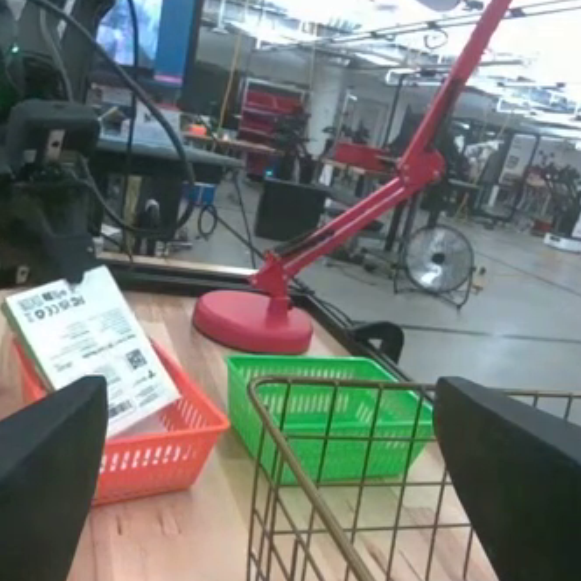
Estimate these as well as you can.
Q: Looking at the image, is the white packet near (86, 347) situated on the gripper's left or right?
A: Left.
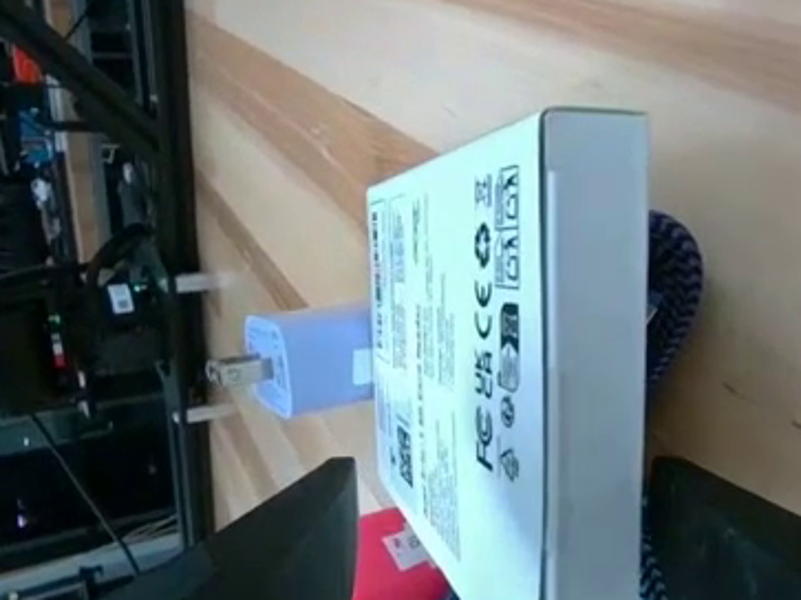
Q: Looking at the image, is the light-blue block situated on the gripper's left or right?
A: Left.
